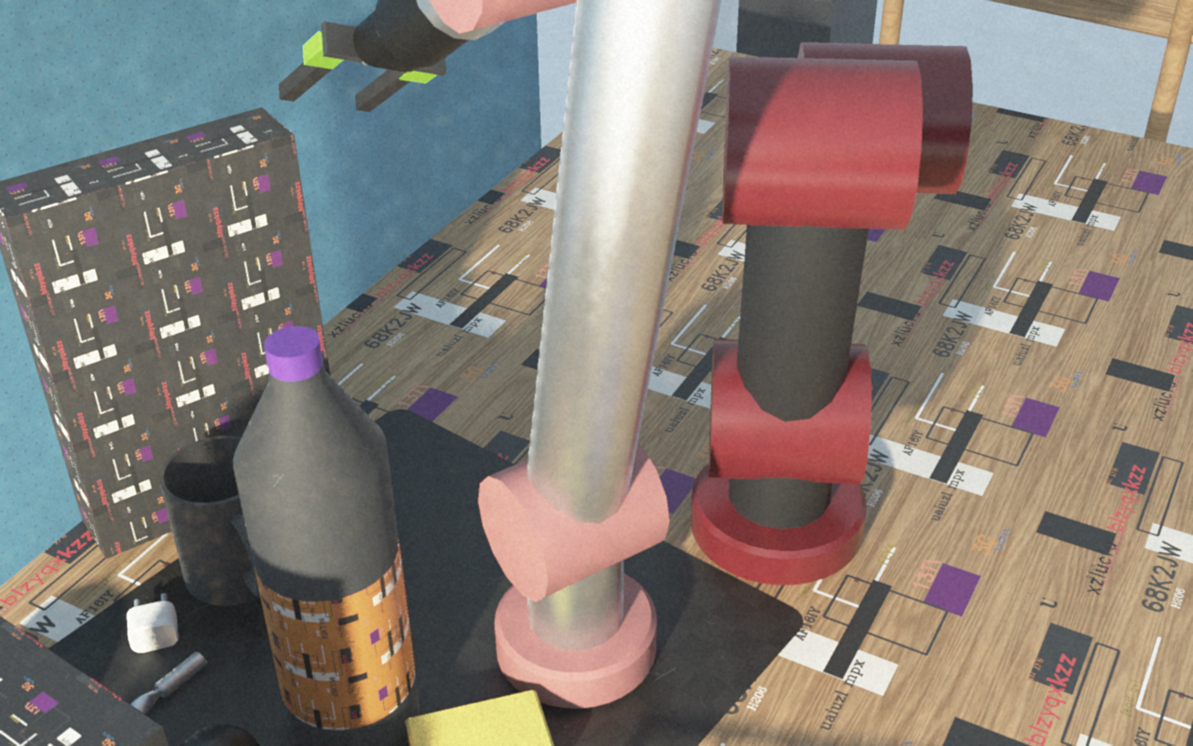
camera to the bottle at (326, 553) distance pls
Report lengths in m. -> 0.811
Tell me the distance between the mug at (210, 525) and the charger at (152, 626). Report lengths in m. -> 0.082
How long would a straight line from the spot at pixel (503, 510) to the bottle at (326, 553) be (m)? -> 0.133
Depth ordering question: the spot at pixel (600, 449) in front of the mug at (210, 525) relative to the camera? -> Yes.
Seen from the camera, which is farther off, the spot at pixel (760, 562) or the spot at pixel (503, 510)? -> spot at pixel (760, 562)
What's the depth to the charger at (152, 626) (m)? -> 0.996
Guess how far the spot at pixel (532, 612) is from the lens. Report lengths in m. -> 0.962
